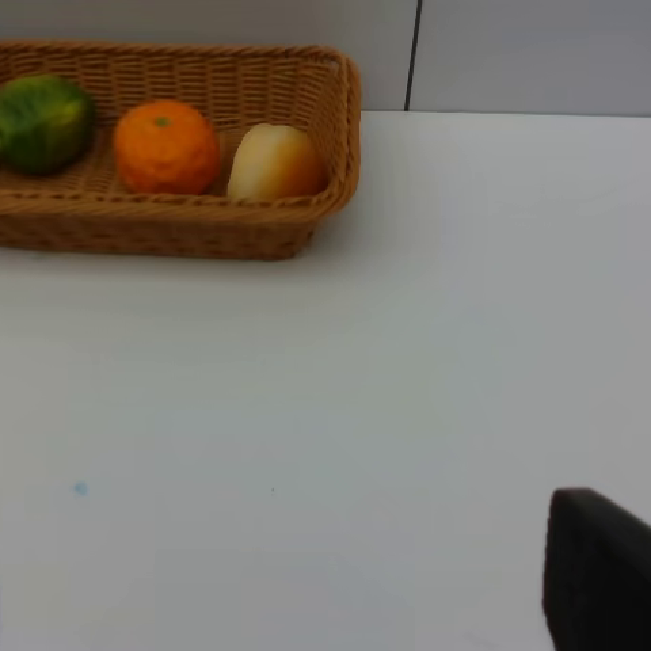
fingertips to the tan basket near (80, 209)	40 cm
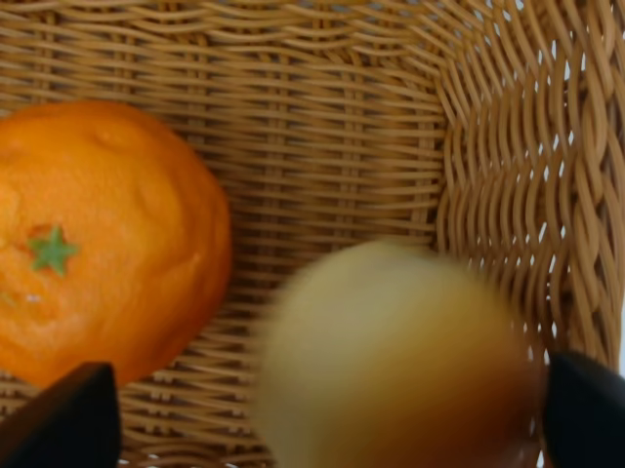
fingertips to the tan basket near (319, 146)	11 cm
